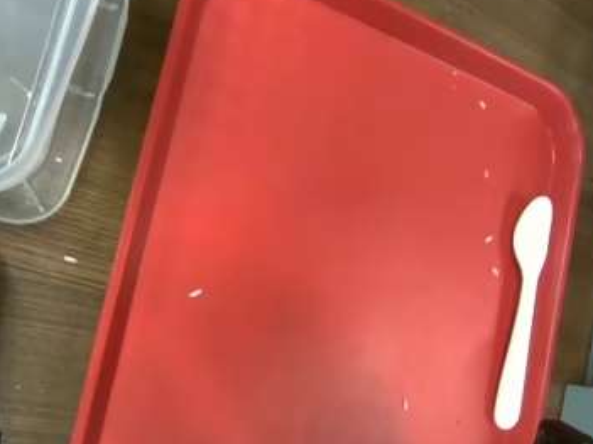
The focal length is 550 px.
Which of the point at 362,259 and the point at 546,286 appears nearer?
the point at 362,259

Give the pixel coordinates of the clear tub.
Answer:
[65, 117]

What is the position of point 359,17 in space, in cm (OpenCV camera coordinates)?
(3.7, -12.2, 33.8)

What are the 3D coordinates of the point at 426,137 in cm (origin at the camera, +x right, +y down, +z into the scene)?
(8.2, -5.3, 35.8)

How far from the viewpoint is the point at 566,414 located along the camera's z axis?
40.3cm

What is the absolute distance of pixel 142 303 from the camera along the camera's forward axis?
0.272 meters

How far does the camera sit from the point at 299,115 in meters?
0.318

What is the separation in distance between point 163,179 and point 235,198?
1.59 inches

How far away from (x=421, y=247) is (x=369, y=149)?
7.1cm

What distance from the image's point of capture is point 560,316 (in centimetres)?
40.6

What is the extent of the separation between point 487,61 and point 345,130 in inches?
4.65

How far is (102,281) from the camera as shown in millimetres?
266

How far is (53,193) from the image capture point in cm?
25.6

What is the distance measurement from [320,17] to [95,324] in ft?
0.702

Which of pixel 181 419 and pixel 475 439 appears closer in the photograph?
pixel 181 419

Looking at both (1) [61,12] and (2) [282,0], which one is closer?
(1) [61,12]

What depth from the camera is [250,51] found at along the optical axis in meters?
0.307

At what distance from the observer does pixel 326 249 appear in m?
0.321
